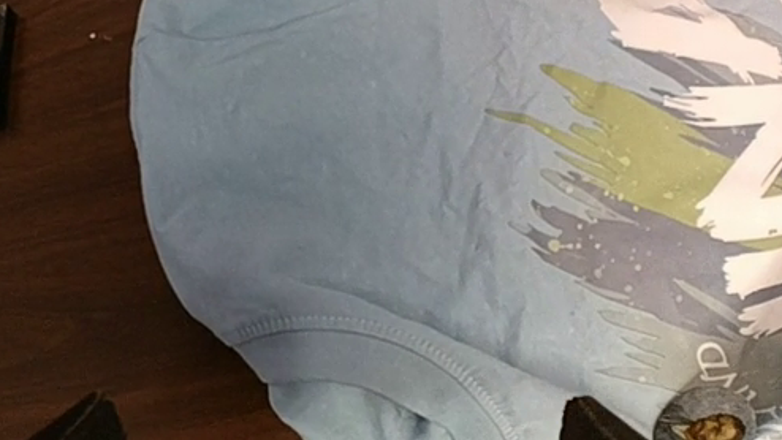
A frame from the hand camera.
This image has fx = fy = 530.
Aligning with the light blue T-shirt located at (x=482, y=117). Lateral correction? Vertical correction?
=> 57 millimetres right and 15 millimetres up
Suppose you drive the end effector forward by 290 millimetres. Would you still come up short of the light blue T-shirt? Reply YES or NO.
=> NO
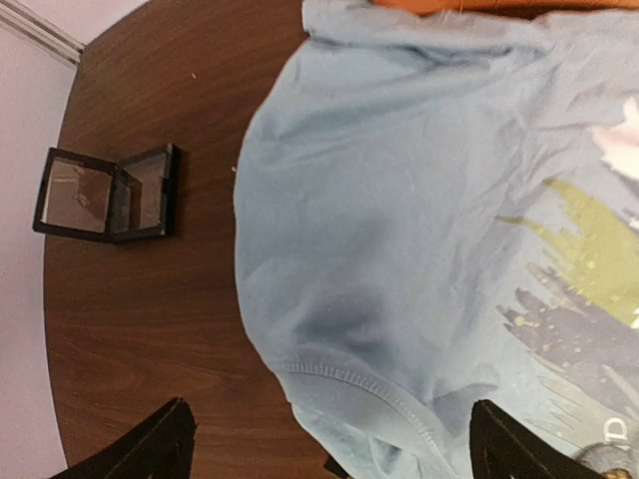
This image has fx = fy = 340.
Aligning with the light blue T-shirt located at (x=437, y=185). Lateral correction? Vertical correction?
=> 55 millimetres right and 49 millimetres up
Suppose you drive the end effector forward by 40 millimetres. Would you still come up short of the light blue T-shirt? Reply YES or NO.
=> YES
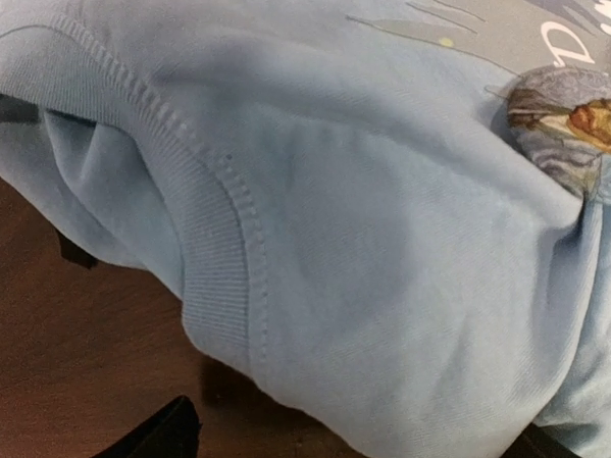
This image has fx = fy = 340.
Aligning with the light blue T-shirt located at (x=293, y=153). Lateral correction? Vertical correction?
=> 9 millimetres left and 77 millimetres up
